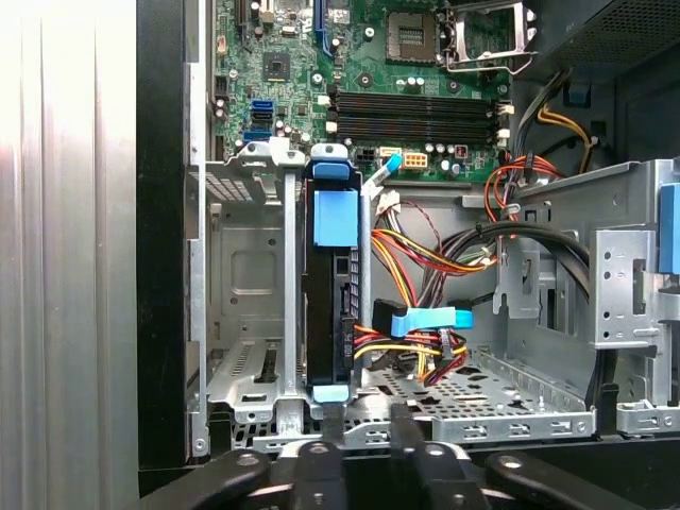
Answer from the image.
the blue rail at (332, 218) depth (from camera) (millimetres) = 202
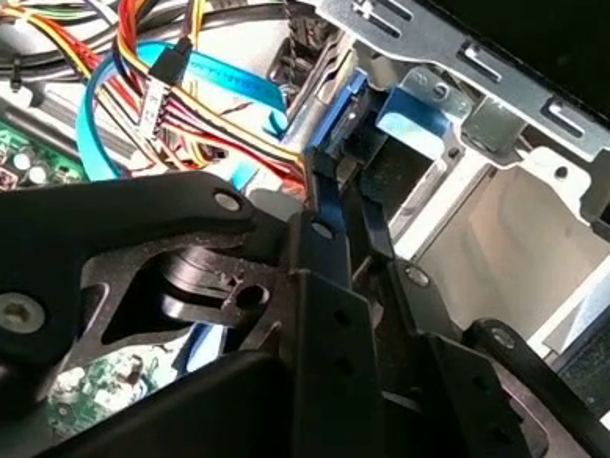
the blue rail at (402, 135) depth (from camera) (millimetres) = 147
